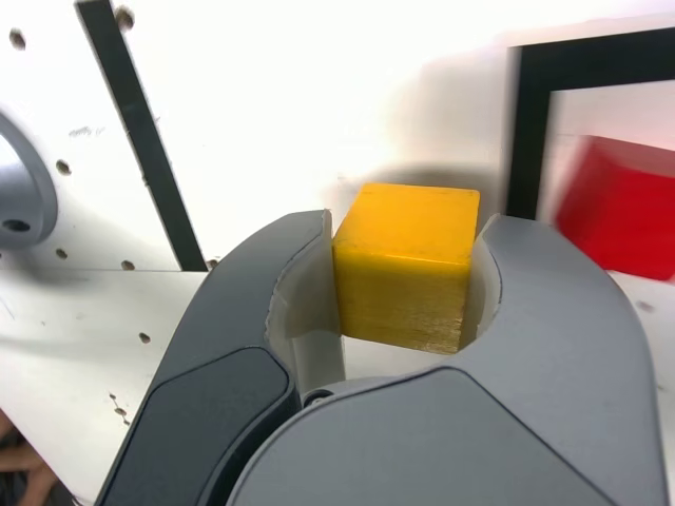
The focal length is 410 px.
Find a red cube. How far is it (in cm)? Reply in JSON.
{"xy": [617, 208], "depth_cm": 14.5}
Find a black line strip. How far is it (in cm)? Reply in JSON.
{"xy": [188, 247], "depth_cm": 25.2}
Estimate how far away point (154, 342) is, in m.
0.31
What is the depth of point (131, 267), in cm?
27.3
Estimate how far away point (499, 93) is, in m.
0.17
